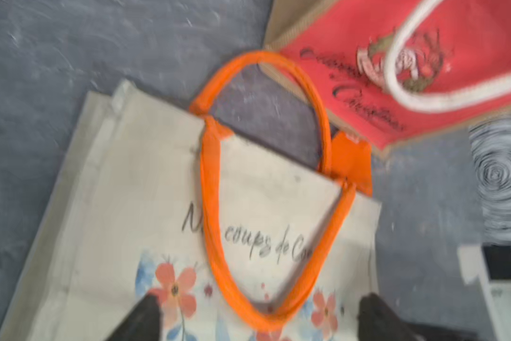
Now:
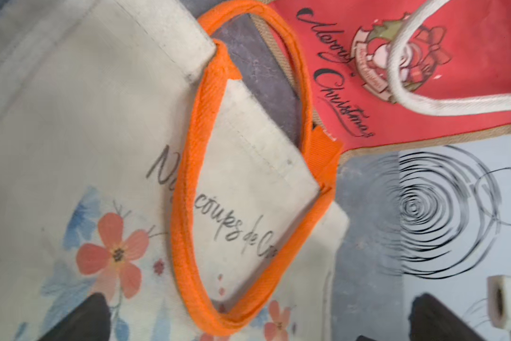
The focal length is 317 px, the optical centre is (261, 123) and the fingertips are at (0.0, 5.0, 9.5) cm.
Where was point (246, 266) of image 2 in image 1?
[284, 271]
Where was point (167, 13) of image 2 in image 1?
[163, 115]
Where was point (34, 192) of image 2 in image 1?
[112, 264]
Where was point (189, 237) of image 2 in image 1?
[223, 263]
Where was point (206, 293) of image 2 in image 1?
[248, 301]
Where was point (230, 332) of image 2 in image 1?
[280, 325]
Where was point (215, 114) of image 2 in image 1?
[217, 169]
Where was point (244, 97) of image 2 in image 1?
[241, 145]
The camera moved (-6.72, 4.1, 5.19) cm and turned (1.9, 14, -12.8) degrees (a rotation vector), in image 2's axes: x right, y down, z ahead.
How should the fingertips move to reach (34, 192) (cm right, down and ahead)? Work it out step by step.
In image 1: (112, 264)
Lens distortion: small, but non-square pixels can throw off triangulation
Depth ≈ 14.4 cm
Right of the camera ≈ -10.3 cm
Down from the camera ≈ 2.9 cm
Offset = (right, down, depth) - fingertips = (-10.3, 2.9, 14.4) - (0.0, 5.0, 9.5) = (-10.3, -2.1, 4.9) cm
Between the fingers? no
